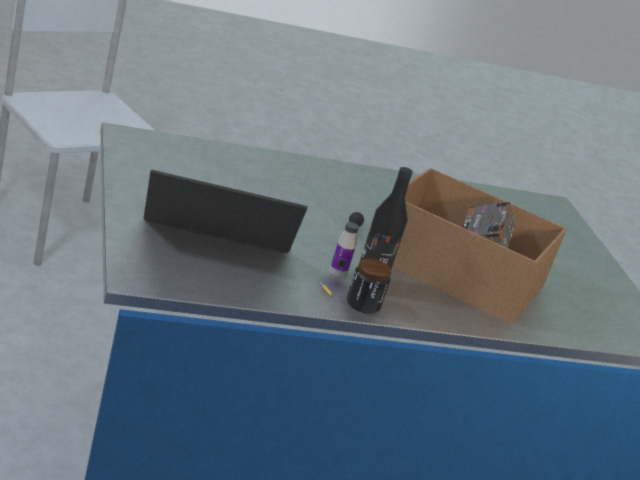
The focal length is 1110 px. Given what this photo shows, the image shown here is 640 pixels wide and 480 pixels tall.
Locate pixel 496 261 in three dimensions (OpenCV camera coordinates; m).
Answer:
(0.407, 0.050, 2.559)

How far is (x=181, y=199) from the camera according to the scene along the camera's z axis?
2465 millimetres

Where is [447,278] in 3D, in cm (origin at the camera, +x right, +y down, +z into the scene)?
(30.2, 9.1, 263.1)

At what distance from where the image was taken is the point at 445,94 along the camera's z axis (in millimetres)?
6556

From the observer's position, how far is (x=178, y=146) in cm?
298.1

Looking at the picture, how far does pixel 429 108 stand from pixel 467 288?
3.758 m

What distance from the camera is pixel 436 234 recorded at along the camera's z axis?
2.608m

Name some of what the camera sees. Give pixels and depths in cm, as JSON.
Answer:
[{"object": "bottle", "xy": [389, 223], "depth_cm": 246.8}, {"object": "jar", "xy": [369, 285], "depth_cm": 242.4}]

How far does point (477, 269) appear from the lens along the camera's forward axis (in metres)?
2.588

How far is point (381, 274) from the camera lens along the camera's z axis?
242.3 cm

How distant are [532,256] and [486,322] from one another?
307mm

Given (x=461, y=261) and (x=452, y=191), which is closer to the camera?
(x=461, y=261)

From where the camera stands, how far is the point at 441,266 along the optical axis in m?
2.628

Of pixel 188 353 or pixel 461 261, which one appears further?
pixel 461 261

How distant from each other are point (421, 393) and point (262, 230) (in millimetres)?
629

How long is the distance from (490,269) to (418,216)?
0.686ft

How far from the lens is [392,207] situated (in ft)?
8.086

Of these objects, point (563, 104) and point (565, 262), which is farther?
point (563, 104)
